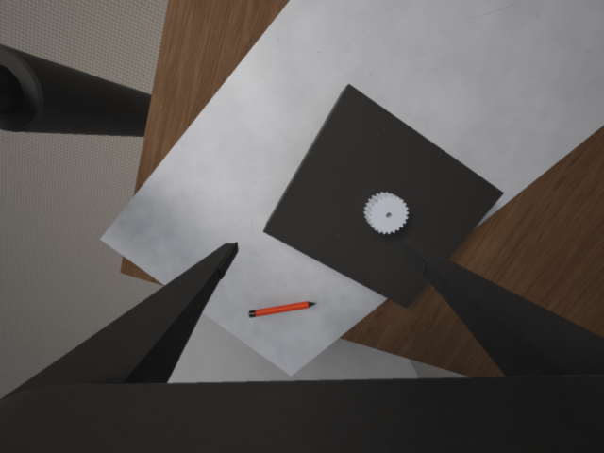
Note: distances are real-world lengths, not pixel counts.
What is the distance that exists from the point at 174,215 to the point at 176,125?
0.118 metres

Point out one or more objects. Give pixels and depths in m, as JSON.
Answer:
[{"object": "pen", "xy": [280, 309], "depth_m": 0.387}, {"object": "box", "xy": [362, 171], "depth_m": 0.294}, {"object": "gear", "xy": [386, 212], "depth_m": 0.286}]

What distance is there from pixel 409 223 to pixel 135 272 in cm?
39.3

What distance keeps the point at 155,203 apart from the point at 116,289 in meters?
1.430

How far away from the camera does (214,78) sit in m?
0.296

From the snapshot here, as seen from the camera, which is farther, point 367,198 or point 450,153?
point 450,153

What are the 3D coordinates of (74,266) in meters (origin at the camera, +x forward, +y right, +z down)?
(1.372, -1.245, 0.219)

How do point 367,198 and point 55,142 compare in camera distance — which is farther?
point 55,142

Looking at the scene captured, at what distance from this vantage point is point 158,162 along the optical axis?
0.324 metres

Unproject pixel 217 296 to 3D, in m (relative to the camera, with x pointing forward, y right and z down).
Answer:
(0.389, -0.131, 0.109)

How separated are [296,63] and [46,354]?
7.358ft

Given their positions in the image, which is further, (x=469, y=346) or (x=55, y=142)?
(x=55, y=142)

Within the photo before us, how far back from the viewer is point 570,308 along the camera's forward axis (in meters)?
0.412

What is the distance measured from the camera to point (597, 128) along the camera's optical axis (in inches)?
12.74

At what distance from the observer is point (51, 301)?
4.714 feet

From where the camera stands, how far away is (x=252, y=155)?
324mm

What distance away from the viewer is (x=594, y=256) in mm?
382

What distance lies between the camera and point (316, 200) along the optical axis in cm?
30.4
